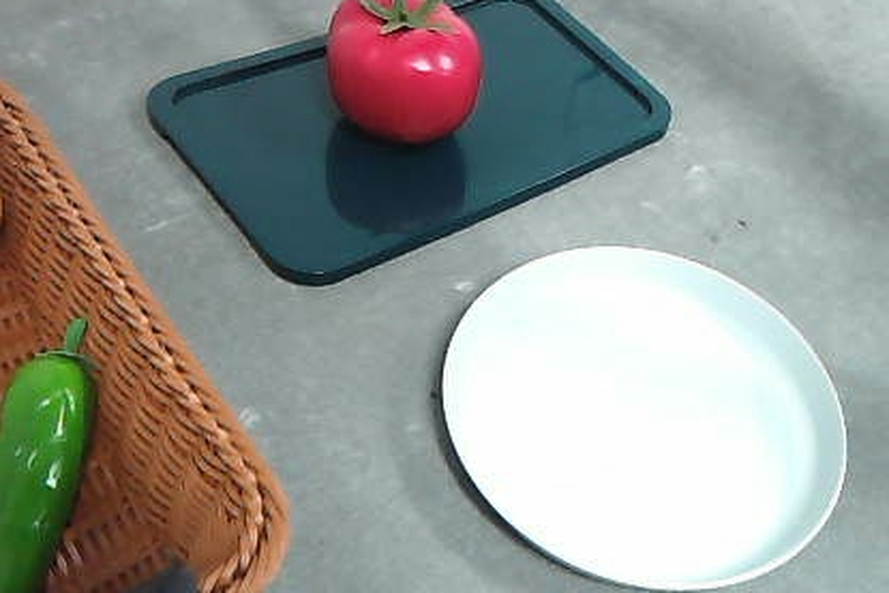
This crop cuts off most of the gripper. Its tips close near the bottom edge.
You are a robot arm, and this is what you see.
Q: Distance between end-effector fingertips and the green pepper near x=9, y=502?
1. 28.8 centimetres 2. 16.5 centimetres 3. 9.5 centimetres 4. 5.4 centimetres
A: 1
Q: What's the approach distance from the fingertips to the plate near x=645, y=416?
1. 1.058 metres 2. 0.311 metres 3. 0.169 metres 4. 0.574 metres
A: 2
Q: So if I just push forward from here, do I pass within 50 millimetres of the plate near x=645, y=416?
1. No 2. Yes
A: 1
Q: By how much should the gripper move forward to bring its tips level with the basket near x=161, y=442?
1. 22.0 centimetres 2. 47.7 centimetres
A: 1
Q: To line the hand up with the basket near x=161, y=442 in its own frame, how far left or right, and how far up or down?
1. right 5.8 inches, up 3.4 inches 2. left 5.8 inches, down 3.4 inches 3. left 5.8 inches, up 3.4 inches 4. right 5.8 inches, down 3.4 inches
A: 2
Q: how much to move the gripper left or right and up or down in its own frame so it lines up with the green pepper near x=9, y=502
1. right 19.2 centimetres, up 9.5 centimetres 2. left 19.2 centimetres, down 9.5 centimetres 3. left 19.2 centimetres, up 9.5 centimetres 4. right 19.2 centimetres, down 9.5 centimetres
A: 2
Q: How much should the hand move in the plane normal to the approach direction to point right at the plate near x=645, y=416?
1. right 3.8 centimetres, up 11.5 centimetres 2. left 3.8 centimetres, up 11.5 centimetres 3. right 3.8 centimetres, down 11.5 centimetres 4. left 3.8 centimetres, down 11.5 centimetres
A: 3
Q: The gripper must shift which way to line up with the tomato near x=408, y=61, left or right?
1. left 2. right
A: 1
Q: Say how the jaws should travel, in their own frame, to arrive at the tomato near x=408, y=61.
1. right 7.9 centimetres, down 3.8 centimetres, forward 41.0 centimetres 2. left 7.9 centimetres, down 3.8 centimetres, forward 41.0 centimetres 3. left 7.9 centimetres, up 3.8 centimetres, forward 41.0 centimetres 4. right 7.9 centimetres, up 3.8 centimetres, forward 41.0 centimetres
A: 3
